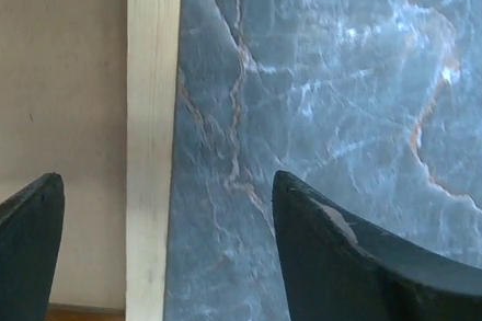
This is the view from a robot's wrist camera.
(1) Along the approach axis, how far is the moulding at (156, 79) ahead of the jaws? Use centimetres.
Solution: 2.8 centimetres ahead.
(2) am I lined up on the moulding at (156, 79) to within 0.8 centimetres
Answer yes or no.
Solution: no
